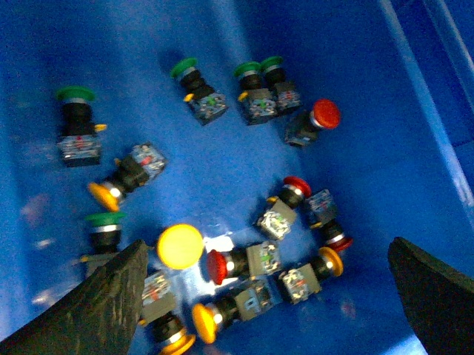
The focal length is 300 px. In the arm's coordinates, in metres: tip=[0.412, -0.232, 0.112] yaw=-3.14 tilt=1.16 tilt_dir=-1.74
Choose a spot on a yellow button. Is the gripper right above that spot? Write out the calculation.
Yellow button: pixel (179, 246)
Going straight down, the gripper lands at: (152, 332)
Gap right in the picture ≈ 0.003 m
Gap up in the picture ≈ 0.062 m
Picture right, in the arm's axes = (cos(yaw), sin(yaw)) = (cos(-3.14), sin(-3.14)) = (-1.000, -0.002)
Picture up, in the arm's axes = (-sin(yaw), cos(yaw)) = (0.002, -1.000)
Move = gap right · picture right + gap up · picture up = 0.003 · (-1.000, -0.002) + 0.062 · (0.002, -1.000) = (-0.003, -0.062) m
New position = tip + move = (0.412, -0.232) + (-0.003, -0.062) = (0.409, -0.294) m
Length of the move = √((-0.003)² + (-0.062)²) = 0.062 m
Lined up (within 0.02 m)? 0.062 ≥ 0.02, so no
